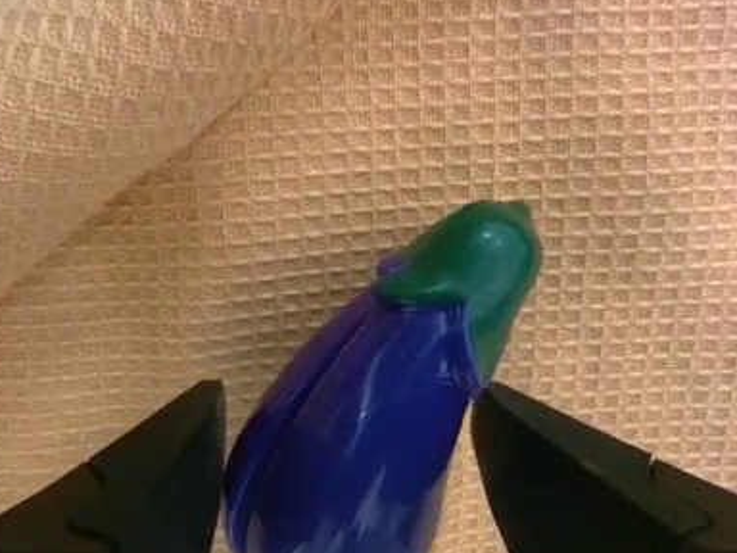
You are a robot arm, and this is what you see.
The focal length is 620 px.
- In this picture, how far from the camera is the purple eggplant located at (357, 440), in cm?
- Approximately 8.5cm.
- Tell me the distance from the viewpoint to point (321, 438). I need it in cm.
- Point (321, 438) sits about 8.6cm away.
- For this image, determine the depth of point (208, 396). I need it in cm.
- Depth: 9.5cm.
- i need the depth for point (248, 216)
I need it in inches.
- 4.4in or so.
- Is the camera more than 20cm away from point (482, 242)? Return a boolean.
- False
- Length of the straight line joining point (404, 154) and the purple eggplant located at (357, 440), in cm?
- roughly 5.3cm
